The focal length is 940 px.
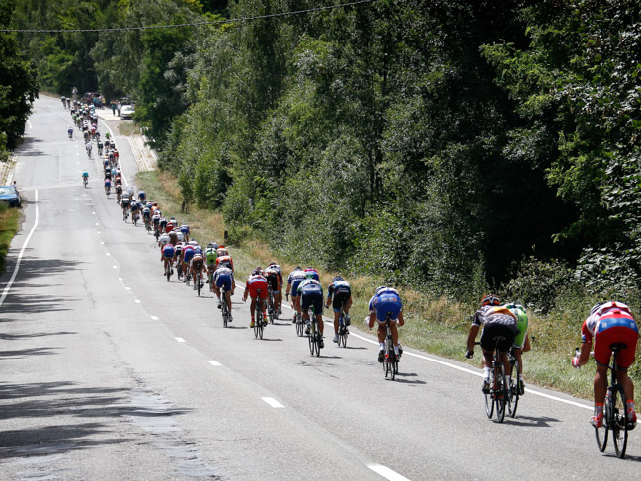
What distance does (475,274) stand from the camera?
108ft

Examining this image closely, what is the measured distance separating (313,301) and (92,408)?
23.6 feet

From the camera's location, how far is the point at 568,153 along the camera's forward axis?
2942 centimetres

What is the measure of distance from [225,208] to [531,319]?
125 ft

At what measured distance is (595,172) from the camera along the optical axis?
26.9 metres

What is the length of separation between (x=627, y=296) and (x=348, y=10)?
22.2 m

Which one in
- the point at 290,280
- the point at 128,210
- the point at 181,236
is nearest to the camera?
the point at 290,280

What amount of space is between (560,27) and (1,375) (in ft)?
64.5

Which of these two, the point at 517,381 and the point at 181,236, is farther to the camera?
the point at 181,236

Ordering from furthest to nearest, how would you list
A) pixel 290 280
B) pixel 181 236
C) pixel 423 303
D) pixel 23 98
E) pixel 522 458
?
1. pixel 23 98
2. pixel 181 236
3. pixel 423 303
4. pixel 290 280
5. pixel 522 458

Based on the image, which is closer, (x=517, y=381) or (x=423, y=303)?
(x=517, y=381)

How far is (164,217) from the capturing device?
65.2 meters

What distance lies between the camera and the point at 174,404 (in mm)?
12618

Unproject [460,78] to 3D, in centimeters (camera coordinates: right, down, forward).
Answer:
(497, -574, 3309)

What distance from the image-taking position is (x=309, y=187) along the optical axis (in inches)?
1972

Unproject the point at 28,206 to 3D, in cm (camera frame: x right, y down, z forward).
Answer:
(-2311, -266, 7412)

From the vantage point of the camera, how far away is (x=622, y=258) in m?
23.4

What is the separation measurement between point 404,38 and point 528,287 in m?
12.5

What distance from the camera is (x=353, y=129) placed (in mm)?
42490

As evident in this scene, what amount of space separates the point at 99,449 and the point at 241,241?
45.9 metres

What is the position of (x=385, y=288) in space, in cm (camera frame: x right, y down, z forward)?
(109, 81, 1562)

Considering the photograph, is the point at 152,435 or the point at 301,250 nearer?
the point at 152,435

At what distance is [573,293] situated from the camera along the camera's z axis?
1018 inches
